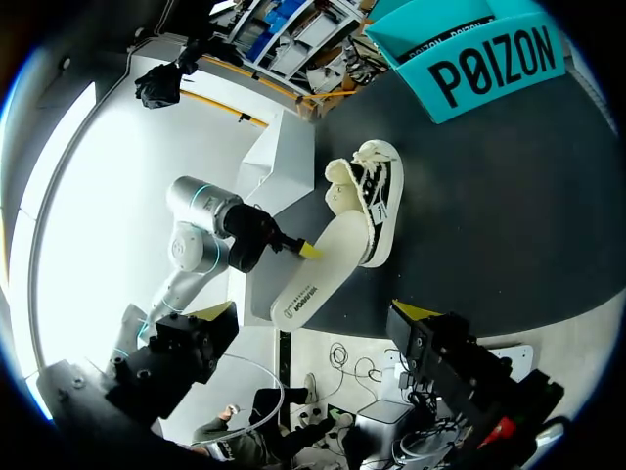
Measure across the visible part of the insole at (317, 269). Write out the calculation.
Physical span: about 7.2 cm
Opposite edges: (305, 260), (340, 285)
Span in pixels = sqrt((340 - 305)^2 + (285 - 260)^2) = 43 px
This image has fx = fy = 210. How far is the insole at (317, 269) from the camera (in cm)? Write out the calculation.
Distance from the camera = focal length * physical span / span in pixels = 210 * 7.2 / 43 = 35.2 cm
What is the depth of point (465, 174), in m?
0.263
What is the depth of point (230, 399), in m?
1.276
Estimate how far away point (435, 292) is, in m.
0.269
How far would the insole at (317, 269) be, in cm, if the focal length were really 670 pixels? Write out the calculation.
Distance from the camera = focal length * physical span / span in pixels = 670 * 7.2 / 43 = 112.2 cm
